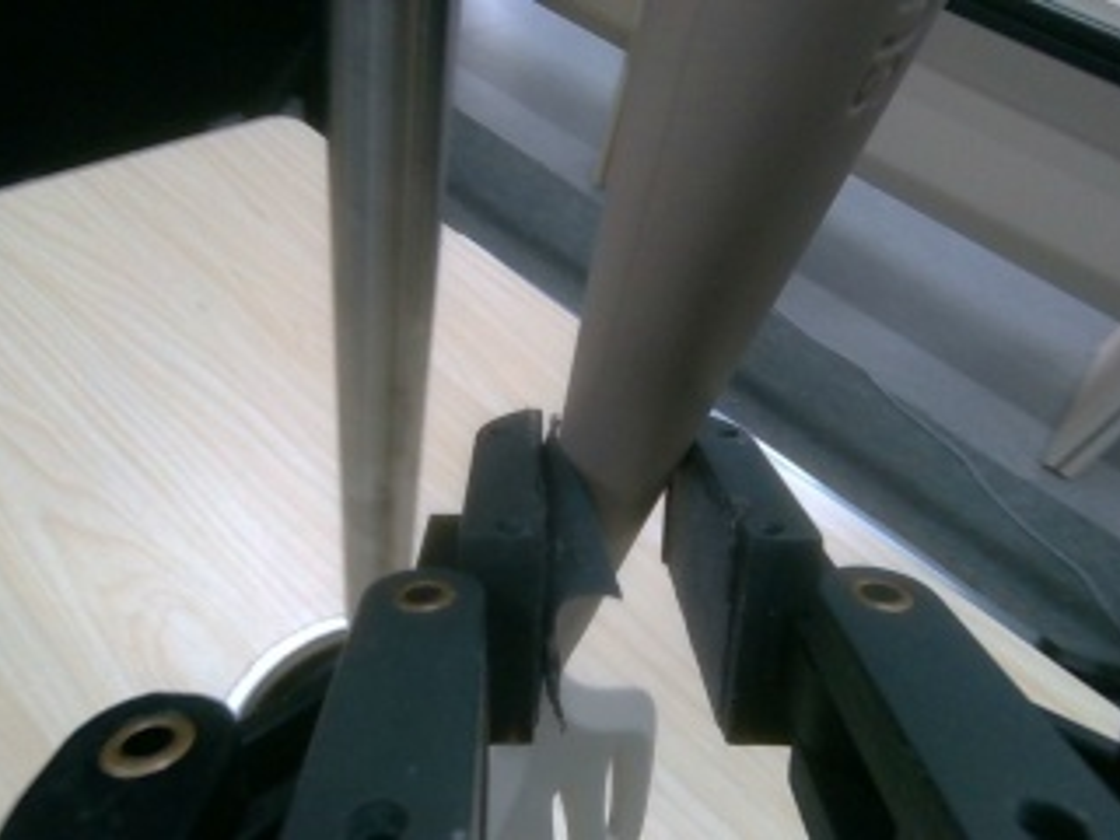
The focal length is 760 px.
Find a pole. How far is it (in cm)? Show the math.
Location: (386, 264)
Endpoints: (335, 306), (433, 309)
Apparent size = √((433 − 335)² + (309 − 306)²) = 98 px
Physical size ≈ 1.9 cm
Distance from the camera = focal length × physical size / apparent size = 760 × 1.9 / 98 = 14.7 cm
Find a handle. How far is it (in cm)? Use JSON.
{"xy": [740, 246], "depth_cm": 6.5}
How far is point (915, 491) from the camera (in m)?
1.472
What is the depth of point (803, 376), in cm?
163.3
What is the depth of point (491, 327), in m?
0.549
